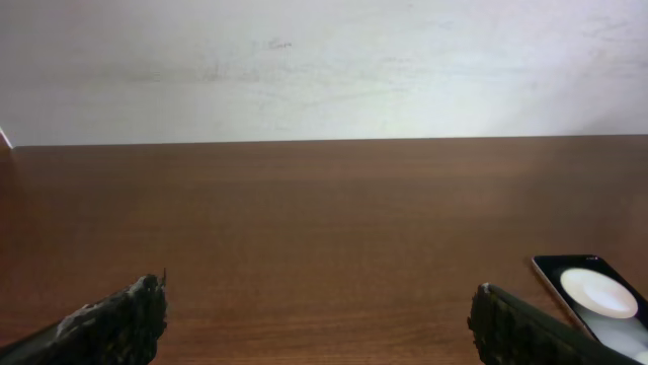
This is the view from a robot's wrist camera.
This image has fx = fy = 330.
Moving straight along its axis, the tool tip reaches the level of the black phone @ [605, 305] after 14.3 cm.
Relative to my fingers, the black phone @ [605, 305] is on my right.
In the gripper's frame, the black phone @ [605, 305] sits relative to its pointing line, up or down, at 15.5 cm down.
